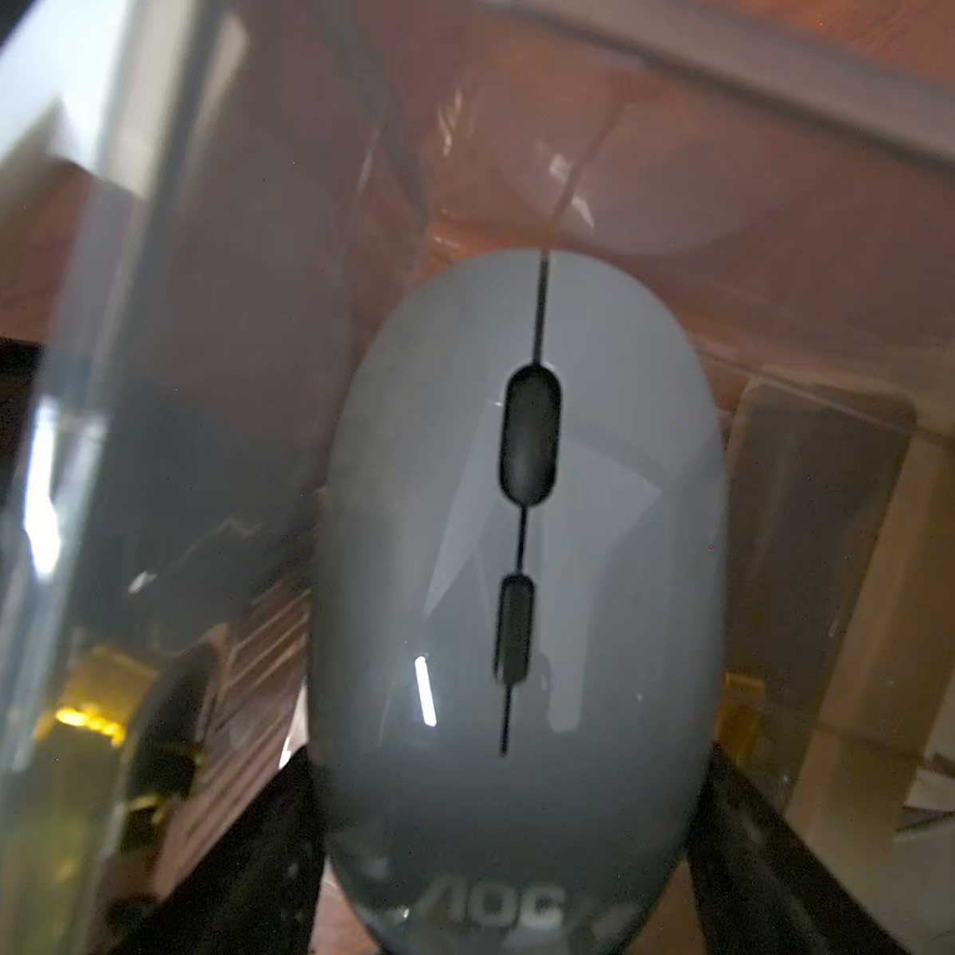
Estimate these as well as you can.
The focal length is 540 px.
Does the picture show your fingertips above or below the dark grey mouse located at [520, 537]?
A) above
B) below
B)
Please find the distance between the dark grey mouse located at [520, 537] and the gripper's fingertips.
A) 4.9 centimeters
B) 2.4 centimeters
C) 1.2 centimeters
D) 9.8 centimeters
A)
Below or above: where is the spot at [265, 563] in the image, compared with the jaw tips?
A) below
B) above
B)
